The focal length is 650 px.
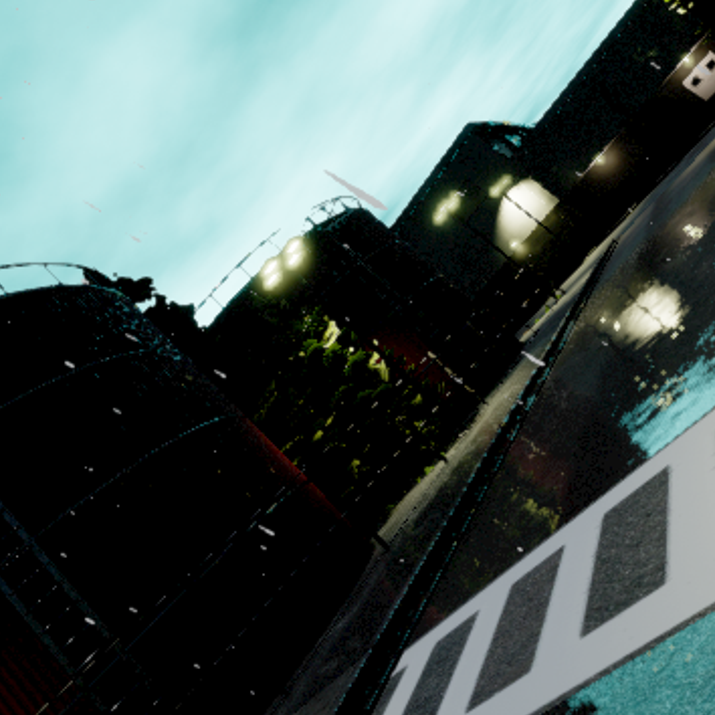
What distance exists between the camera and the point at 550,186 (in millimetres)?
57910

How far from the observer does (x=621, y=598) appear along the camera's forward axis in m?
5.16

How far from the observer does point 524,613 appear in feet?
21.6

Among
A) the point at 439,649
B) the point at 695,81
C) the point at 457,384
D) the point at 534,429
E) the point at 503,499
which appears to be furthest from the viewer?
the point at 695,81

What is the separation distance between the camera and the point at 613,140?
5600 centimetres

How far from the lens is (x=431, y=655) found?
8.01 meters

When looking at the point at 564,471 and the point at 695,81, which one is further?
the point at 695,81

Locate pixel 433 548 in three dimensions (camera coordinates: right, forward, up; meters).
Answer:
(1.27, 11.56, -3.24)

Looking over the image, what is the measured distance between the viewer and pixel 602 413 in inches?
398

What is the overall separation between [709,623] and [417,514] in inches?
581

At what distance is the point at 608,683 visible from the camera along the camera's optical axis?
443 cm

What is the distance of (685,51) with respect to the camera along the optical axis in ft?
166

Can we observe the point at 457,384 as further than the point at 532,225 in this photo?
No

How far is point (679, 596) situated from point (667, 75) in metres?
57.6

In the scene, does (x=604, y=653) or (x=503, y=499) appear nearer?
(x=604, y=653)

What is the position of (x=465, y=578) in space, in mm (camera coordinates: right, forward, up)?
(1472, 9386, -3028)

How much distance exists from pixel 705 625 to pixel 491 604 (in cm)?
375

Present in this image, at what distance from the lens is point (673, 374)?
855cm

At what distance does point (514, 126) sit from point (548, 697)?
74590mm

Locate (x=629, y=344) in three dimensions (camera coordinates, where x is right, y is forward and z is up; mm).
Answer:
(5061, 12536, 307)

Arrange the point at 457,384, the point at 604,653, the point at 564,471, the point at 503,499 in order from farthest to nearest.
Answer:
the point at 457,384 → the point at 503,499 → the point at 564,471 → the point at 604,653

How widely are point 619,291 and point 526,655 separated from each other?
16.6 m

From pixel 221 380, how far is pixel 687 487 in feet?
76.8
